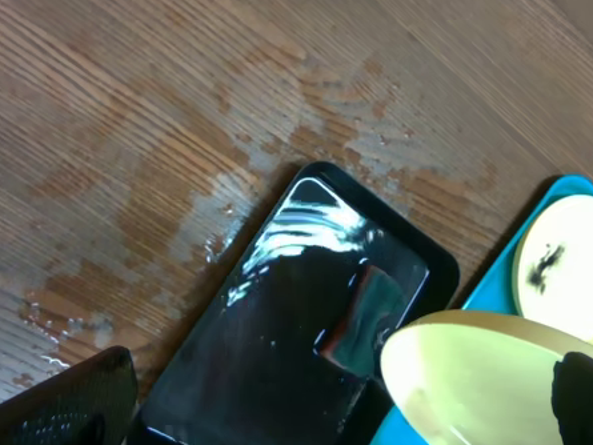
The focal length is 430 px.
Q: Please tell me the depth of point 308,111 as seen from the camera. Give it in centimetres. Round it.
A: 40 centimetres.
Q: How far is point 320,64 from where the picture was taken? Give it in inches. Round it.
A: 16 inches.
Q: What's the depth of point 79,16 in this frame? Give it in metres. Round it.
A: 0.35 metres.
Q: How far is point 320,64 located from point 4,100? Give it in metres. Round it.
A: 0.25 metres.
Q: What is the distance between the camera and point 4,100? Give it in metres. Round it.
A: 0.34 metres.
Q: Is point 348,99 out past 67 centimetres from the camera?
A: No.
